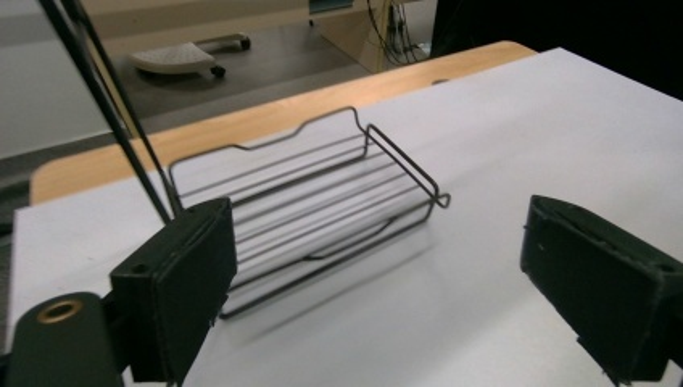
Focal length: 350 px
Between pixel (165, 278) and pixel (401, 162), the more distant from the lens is pixel (401, 162).
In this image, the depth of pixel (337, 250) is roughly 30.4 centimetres.
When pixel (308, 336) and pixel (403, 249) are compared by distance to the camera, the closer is pixel (308, 336).
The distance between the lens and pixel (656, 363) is 6.4 centimetres.
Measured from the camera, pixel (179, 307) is 6.6 centimetres away.
